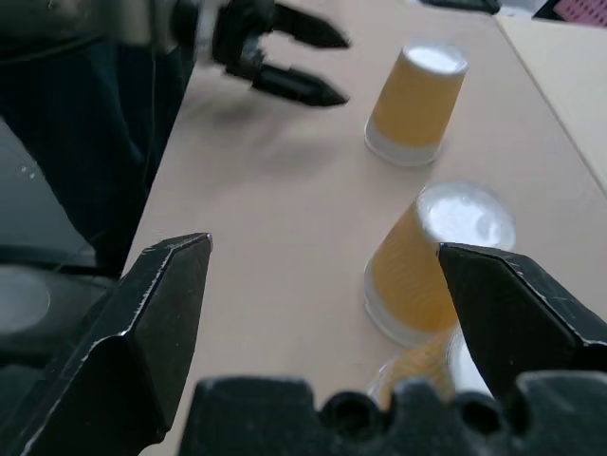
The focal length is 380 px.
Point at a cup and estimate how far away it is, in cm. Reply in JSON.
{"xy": [405, 127], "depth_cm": 31.3}
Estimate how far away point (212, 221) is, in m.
0.28
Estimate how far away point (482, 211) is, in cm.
19.5
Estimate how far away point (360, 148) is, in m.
0.35
